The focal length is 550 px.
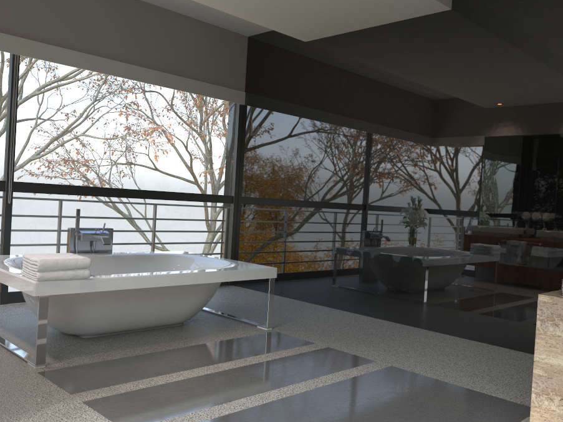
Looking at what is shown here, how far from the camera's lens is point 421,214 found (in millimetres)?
4920

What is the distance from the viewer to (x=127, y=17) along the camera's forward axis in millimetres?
5496

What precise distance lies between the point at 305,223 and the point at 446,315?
180 cm

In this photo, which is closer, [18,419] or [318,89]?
[18,419]

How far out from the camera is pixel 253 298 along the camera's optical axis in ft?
19.2

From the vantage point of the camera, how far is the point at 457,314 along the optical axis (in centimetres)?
465

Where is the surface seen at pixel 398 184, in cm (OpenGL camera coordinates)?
(108, 24, -509)

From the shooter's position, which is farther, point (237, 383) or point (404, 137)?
point (404, 137)

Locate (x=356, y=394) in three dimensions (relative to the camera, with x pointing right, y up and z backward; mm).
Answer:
(414, -1018, -3065)

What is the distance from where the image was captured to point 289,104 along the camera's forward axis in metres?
6.11

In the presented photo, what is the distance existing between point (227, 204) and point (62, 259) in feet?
24.8

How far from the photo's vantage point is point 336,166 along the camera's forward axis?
5.61 m

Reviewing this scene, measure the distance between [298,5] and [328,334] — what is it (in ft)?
9.35

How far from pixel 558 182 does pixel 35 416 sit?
3751 millimetres

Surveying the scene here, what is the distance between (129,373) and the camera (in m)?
3.19

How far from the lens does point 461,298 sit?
182 inches

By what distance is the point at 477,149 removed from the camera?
4.58 meters

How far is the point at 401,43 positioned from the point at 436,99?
67 cm

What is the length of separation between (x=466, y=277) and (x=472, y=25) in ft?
6.89

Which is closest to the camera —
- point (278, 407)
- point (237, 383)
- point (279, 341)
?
point (278, 407)

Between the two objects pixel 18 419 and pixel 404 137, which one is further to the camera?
pixel 404 137

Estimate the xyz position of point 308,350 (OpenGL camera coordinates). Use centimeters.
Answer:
(19, -99, -392)

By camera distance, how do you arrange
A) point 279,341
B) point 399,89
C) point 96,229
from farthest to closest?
point 399,89, point 96,229, point 279,341
